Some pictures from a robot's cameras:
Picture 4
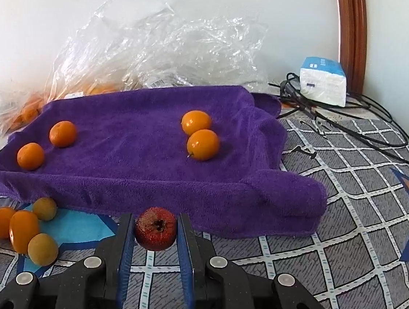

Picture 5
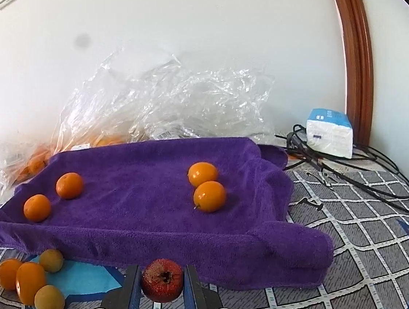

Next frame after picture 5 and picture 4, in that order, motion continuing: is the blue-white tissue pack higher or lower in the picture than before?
higher
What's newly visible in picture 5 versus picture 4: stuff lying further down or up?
up
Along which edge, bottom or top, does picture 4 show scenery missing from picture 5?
bottom
